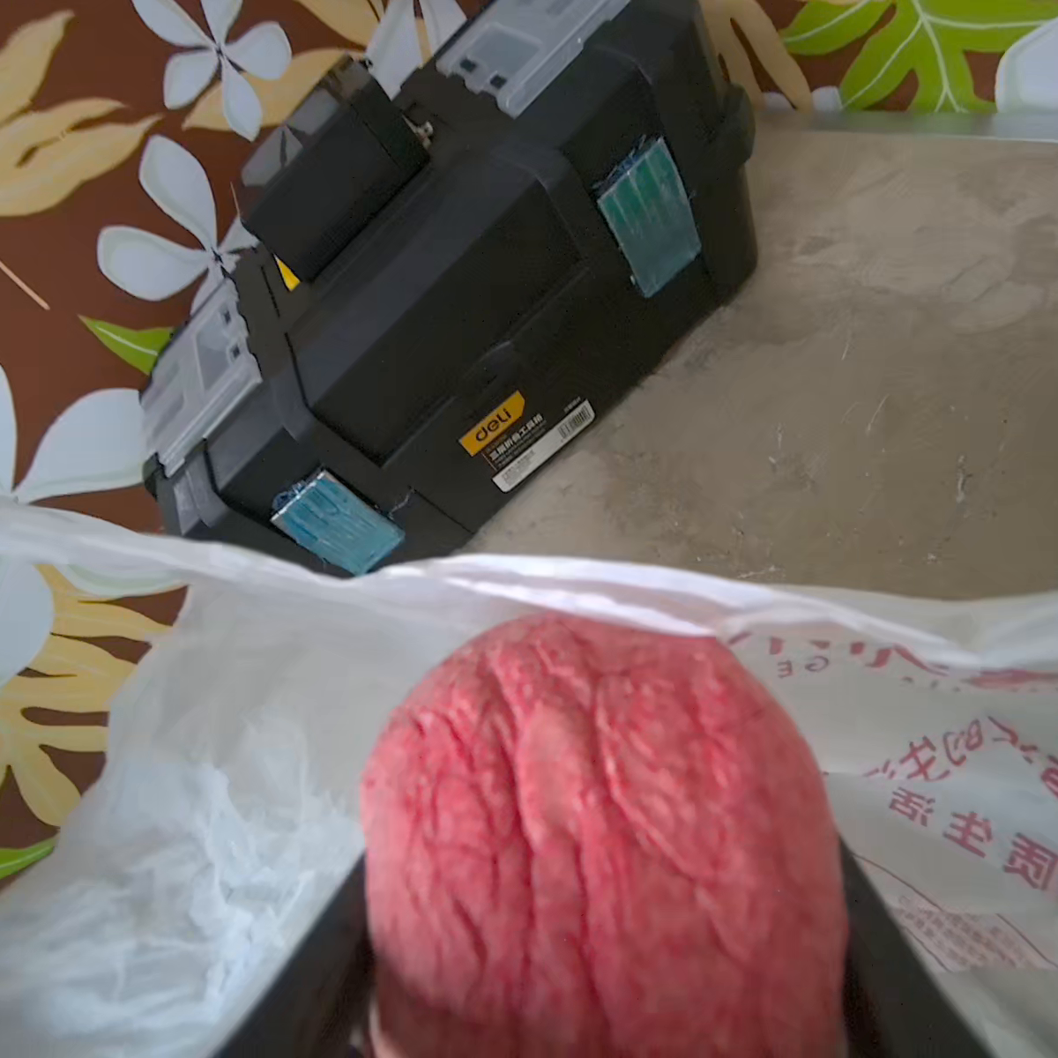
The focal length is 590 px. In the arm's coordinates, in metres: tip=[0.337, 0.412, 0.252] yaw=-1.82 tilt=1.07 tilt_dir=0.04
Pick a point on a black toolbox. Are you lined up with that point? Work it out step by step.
Black toolbox: at (478, 275)
Spot straight below the gripper: (546, 866)
Gap right in the image: about -0.084 m
Gap up in the image: about 0.269 m
Image right, in the arm's axes = (cos(yaw), sin(yaw)) = (cos(-1.82), sin(-1.82)) = (-0.247, -0.969)
Image up, in the arm's axes = (-sin(yaw), cos(yaw)) = (0.969, -0.247)
Move = gap right * image right + gap up * image up = -0.084 * (-0.247, -0.969) + 0.269 * (0.969, -0.247) = (0.281, 0.015) m
Target = tip + move = (0.337, 0.412) + (0.281, 0.015) = (0.618, 0.427) m
Length of the move = sqrt(0.281^2 + 0.015^2) = 0.281 m
Lined up (within 0.02 m)? 0.281 >= 0.02, so no
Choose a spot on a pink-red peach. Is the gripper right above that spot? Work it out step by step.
Pink-red peach: at (603, 805)
Spot straight below the gripper: (546, 866)
Gap right in the image: about 0.021 m
Gap up in the image: about 0.004 m
Image right, in the arm's axes = (cos(yaw), sin(yaw)) = (cos(-1.82), sin(-1.82)) = (-0.247, -0.969)
Image up, in the arm's axes = (-sin(yaw), cos(yaw)) = (0.969, -0.247)
Move = gap right * image right + gap up * image up = 0.021 * (-0.247, -0.969) + 0.004 * (0.969, -0.247) = (-0.001, -0.021) m
Target = tip + move = (0.337, 0.412) + (-0.001, -0.021) = (0.336, 0.391) m
Length of the move = sqrt((-0.001)^2 + (-0.021)^2) = 0.021 m
Lined up (within 0.02 m)? 0.021 >= 0.02, so no
